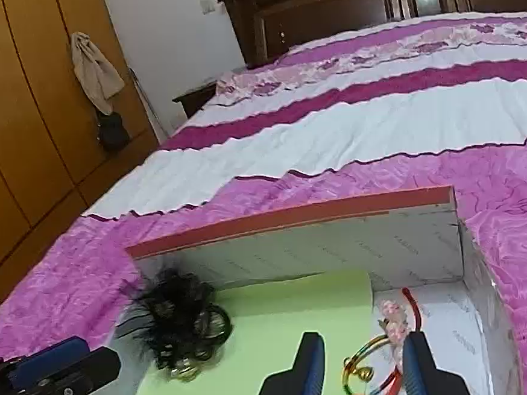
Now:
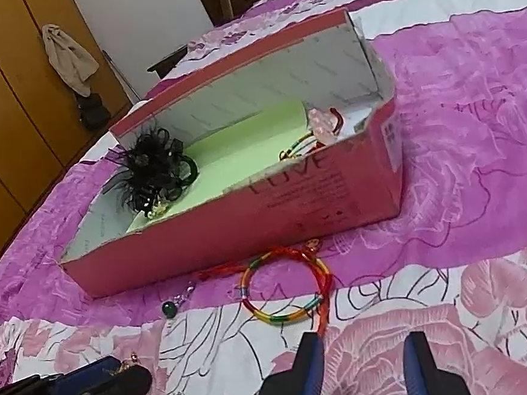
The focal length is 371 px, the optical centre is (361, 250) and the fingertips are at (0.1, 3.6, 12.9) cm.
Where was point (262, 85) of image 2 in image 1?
[322, 247]
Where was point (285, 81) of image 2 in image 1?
[352, 248]
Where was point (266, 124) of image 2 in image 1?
[322, 291]
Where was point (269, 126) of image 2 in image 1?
[325, 294]
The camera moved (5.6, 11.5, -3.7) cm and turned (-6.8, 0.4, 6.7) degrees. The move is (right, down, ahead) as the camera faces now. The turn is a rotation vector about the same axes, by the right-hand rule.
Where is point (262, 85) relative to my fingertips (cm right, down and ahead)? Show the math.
Match in image 1: (322, 247)
Lens distortion: too large to triangulate
Estimated depth ≈ 28.9 cm
Right of the camera ≈ -8.5 cm
Down from the camera ≈ -14.2 cm
From the fingertips = (right, down, depth) − fingertips = (-8.5, -14.2, 28.9) − (0.1, 3.6, 12.9) = (-8.6, -17.8, 16.0) cm
Between the fingers? no
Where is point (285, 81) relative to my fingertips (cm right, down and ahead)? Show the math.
Match in image 1: (352, 248)
Lens distortion: too large to triangulate
Estimated depth ≈ 28.7 cm
Right of the camera ≈ -6.5 cm
Down from the camera ≈ -14.4 cm
From the fingertips = (right, down, depth) − fingertips = (-6.5, -14.4, 28.7) − (0.1, 3.6, 12.9) = (-6.6, -18.0, 15.8) cm
Between the fingers? no
